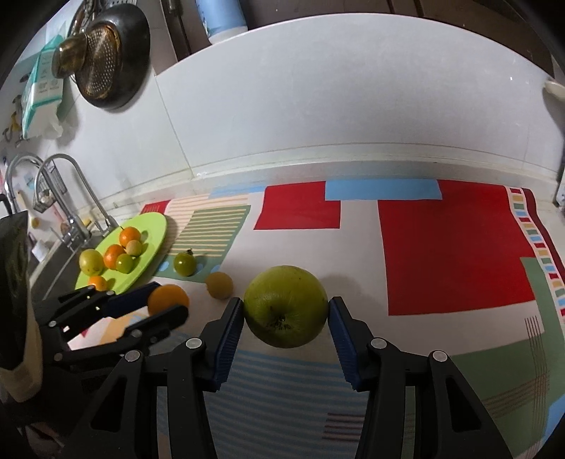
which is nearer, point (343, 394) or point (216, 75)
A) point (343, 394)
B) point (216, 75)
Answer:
A) point (343, 394)
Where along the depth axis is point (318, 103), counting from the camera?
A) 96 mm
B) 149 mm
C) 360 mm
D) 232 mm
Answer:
D) 232 mm
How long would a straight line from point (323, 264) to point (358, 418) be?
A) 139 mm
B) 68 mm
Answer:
A) 139 mm
